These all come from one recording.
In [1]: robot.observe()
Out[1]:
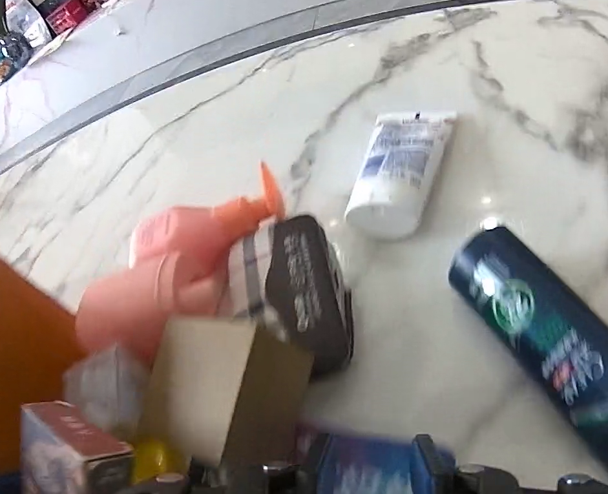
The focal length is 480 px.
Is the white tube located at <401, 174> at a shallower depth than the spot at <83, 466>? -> nope
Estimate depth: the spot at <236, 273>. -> 28.3 centimetres
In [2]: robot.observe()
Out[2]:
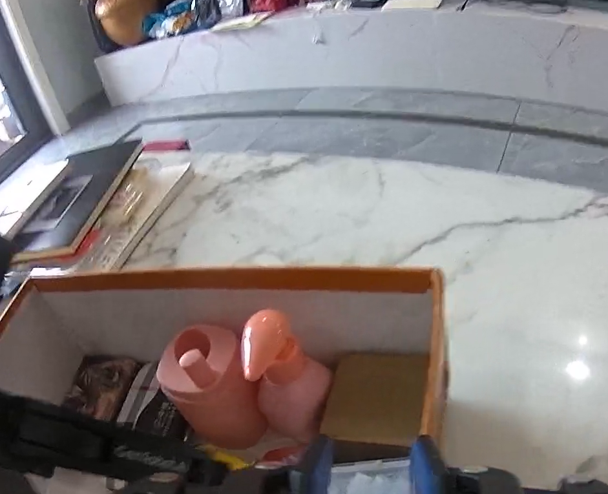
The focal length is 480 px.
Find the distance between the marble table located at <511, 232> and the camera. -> 41.9 centimetres
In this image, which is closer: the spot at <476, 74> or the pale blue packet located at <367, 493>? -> the pale blue packet located at <367, 493>
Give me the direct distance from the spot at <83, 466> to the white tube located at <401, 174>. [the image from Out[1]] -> 22.0 centimetres
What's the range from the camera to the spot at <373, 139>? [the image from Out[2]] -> 147.1 centimetres
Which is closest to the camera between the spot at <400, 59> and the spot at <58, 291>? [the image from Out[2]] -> the spot at <58, 291>
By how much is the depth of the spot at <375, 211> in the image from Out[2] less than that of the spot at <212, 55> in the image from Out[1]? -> 113.7 centimetres
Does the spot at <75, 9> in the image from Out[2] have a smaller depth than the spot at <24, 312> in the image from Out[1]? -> nope
